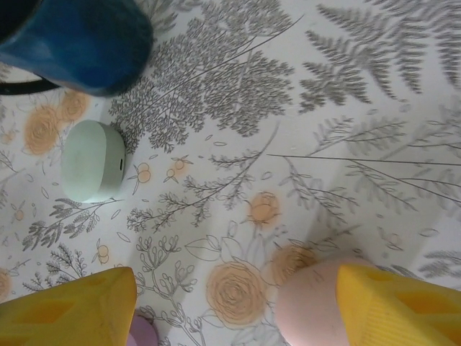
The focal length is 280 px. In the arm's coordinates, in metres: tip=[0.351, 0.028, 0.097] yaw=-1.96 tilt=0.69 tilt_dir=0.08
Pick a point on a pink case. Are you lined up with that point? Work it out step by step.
Pink case: at (310, 307)
Spot straight below the gripper: (282, 253)
Gap right in the image ≈ 0.017 m
Gap up in the image ≈ -0.023 m
Image right, in the arm's axes = (cos(yaw), sin(yaw)) = (cos(-1.96), sin(-1.96)) = (-0.379, -0.925)
Image up, in the arm's axes = (-sin(yaw), cos(yaw)) = (0.925, -0.379)
Move = gap right * image right + gap up * image up = 0.017 * (-0.379, -0.925) + (-0.023) * (0.925, -0.379) = (-0.028, -0.007) m
Target = tip + move = (0.351, 0.028) + (-0.028, -0.007) = (0.323, 0.021) m
Length of the move = sqrt((-0.028)^2 + (-0.007)^2) = 0.029 m
Lined up (within 0.02 m)? 0.029 >= 0.02, so no
